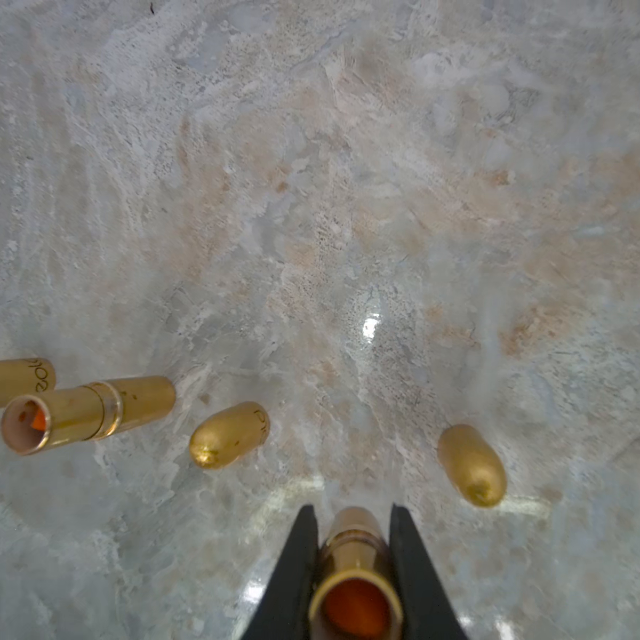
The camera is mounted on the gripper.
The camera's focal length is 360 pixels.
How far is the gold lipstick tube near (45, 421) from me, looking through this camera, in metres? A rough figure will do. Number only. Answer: 0.10
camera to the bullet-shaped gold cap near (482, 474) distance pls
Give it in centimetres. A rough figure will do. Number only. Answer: 11
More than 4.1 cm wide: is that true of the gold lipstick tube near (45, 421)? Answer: no
